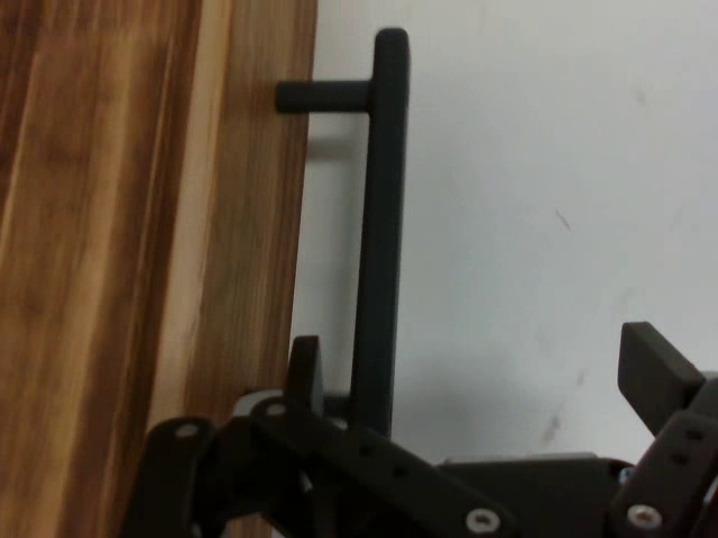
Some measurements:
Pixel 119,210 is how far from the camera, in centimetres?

19.6 cm

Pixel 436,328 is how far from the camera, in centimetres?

30.4 cm

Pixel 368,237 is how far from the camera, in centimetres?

25.4 cm

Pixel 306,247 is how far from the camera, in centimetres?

32.5 cm

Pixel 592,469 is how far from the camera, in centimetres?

11.4 cm

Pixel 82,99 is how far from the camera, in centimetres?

20.9 cm

